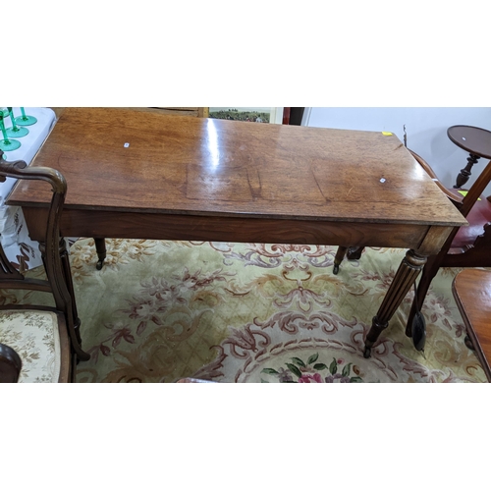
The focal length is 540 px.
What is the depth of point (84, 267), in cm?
200.8
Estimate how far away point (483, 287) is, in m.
1.373
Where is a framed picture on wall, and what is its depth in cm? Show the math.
Position in the image: (247, 114)
Opposite edges: (208, 112), (282, 115)
Span in the image = sqrt((282 - 208)^2 + (115 - 112)^2) = 74 px
Real span ≈ 34.5 cm
Depth = focal length * real span / span in the image = 540 * 34.5 / 74 = 251.8 cm
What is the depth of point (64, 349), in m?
1.336
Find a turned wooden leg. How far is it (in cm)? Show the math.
Position in the image: (395, 296)
Opposite edges: (363, 355), (417, 253)
Span in the image = sqrt((417 - 363)^2 + (355 - 253)^2) = 115 px
Real span ≈ 34.8 cm
Depth = focal length * real span / span in the image = 540 * 34.8 / 115 = 163.4 cm
